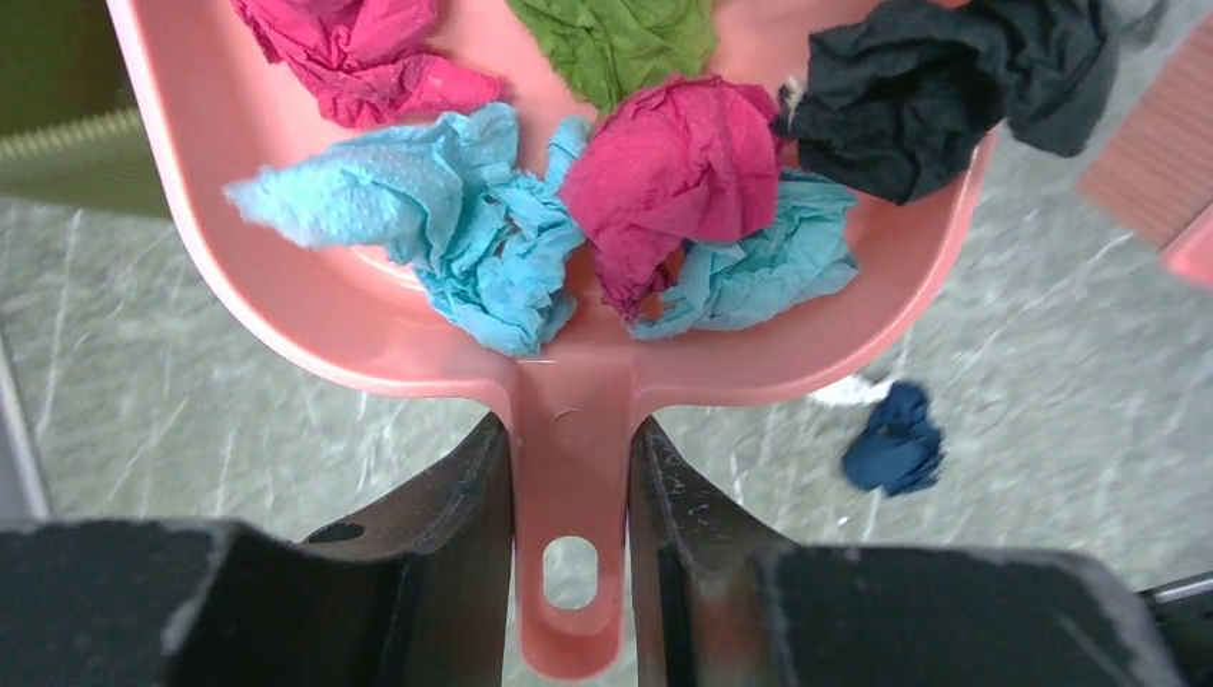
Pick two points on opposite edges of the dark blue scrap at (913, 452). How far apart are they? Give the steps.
Actual span ≈ 7.2 cm
Opposite edges: (867, 422), (939, 469)
Apparent span = √((939 − 867)² + (469 − 422)²) = 86 px
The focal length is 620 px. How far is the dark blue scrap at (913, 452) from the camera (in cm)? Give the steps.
Distance from the camera = focal length × actual span ÷ apparent span = 620 × 7.2 ÷ 86 = 51.9 cm
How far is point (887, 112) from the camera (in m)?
0.110
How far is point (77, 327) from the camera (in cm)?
44.1
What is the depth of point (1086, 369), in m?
0.542
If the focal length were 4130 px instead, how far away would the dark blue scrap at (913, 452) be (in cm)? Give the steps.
Distance from the camera = focal length × actual span ÷ apparent span = 4130 × 7.2 ÷ 86 = 345.8 cm
